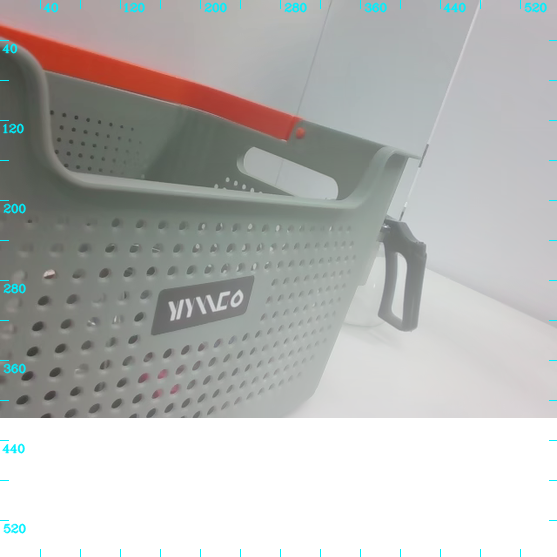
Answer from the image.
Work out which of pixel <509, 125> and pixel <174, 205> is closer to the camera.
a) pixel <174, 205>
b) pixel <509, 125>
a) pixel <174, 205>
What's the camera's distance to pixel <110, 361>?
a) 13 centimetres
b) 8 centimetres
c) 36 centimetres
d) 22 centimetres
d) 22 centimetres
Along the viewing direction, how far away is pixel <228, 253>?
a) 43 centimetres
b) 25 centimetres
b) 25 centimetres
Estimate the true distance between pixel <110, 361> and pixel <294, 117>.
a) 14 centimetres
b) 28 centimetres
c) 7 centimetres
b) 28 centimetres
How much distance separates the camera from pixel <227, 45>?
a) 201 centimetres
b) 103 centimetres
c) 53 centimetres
c) 53 centimetres
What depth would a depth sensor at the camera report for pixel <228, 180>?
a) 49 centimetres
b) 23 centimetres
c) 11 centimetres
a) 49 centimetres
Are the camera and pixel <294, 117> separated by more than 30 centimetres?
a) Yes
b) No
a) Yes
